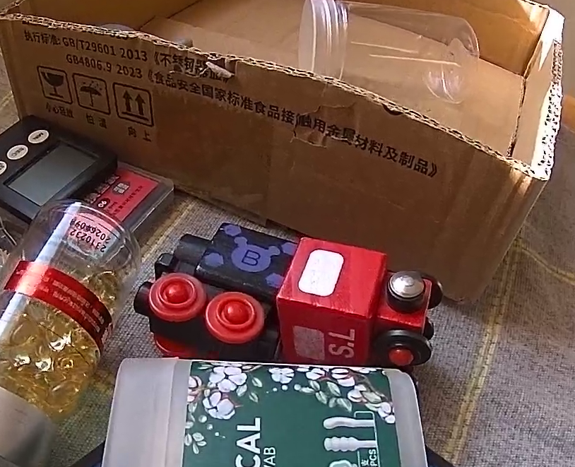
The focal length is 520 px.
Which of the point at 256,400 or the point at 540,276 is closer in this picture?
the point at 256,400

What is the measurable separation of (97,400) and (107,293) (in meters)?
0.04

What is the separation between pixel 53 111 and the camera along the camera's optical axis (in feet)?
0.81

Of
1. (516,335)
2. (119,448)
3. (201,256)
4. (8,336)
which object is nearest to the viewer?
(119,448)

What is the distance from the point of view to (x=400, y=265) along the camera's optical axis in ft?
0.71

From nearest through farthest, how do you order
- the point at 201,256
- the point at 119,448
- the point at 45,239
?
the point at 119,448, the point at 45,239, the point at 201,256

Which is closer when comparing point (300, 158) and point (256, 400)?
point (256, 400)

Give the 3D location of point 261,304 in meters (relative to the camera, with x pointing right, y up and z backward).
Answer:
(-0.009, -0.024, -0.182)

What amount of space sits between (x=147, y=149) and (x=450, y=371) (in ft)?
0.54

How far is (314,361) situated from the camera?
0.17 m

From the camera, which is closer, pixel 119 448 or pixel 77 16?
pixel 119 448

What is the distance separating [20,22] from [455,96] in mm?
256

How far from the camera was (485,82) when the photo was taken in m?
0.35

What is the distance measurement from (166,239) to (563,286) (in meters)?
0.20

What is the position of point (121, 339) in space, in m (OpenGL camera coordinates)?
(-0.064, -0.040, -0.194)

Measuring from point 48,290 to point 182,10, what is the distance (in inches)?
10.86

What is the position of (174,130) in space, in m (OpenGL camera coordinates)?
(-0.048, 0.045, -0.221)

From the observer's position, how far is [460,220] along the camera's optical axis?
187 millimetres

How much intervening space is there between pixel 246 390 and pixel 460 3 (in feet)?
1.14

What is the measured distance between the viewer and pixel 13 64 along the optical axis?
23.2 cm

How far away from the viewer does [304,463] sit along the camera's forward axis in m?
0.11

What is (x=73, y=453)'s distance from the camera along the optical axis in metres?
0.16

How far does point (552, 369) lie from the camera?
205mm
